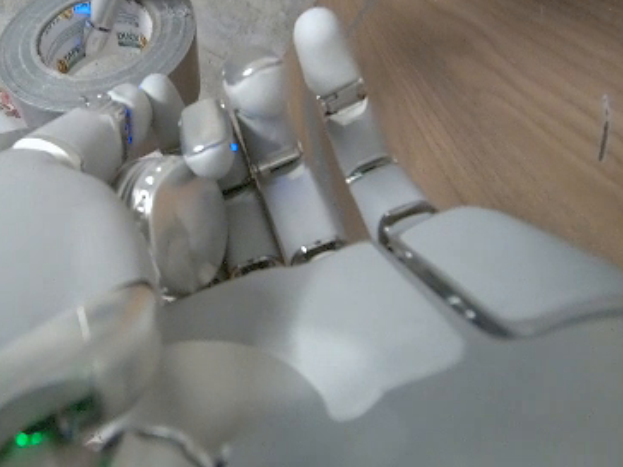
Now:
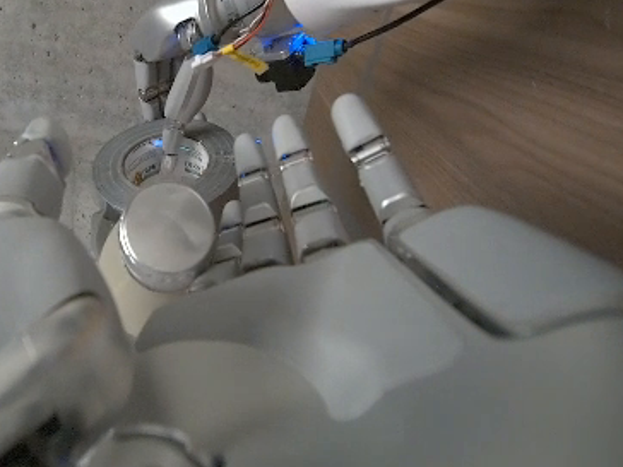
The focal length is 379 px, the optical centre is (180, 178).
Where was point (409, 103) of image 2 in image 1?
[409, 22]
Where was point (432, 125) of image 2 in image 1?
[423, 46]
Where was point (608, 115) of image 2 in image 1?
[599, 43]
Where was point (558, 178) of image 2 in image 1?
[525, 104]
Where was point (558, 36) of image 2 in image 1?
out of view
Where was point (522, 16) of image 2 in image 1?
out of view
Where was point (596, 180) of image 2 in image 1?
[560, 107]
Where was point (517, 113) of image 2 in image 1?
[512, 38]
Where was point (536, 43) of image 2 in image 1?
out of view
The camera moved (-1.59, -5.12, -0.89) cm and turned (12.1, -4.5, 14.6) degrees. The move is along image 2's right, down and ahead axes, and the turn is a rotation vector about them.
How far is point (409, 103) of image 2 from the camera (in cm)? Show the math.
Same point in image 1: (409, 22)
Lens distortion: small, but non-square pixels can throw off triangulation
Depth by eye ≈ 43.2 cm
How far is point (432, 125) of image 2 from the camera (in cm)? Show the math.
Same point in image 1: (423, 46)
Lens distortion: small, but non-square pixels can throw off triangulation
Depth by eye ≈ 38.8 cm
